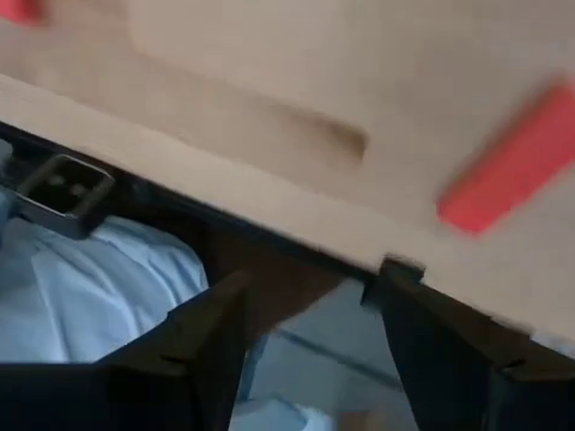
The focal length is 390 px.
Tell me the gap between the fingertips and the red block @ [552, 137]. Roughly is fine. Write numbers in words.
twelve centimetres
